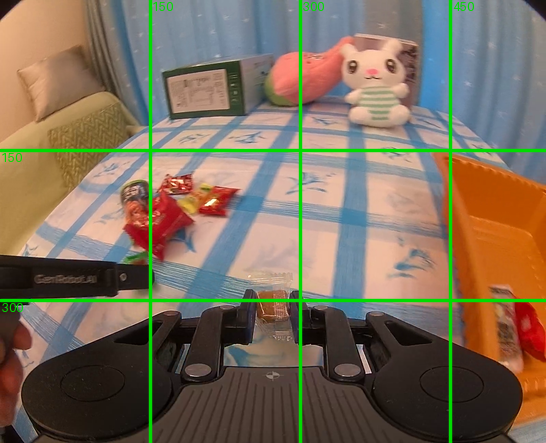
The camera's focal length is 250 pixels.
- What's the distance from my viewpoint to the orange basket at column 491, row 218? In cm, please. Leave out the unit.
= 23.6
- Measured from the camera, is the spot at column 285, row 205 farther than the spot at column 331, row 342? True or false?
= true
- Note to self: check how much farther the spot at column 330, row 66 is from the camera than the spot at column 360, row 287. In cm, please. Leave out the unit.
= 25.9
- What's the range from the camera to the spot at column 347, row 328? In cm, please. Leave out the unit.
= 7.9
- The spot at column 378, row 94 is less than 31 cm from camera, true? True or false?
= false
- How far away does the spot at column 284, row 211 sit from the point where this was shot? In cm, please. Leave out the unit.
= 27.6
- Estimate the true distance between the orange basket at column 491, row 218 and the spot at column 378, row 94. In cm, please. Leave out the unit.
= 29.4
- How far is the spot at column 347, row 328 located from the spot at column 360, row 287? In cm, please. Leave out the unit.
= 13.2
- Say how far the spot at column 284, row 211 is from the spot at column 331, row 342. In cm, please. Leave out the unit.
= 21.3
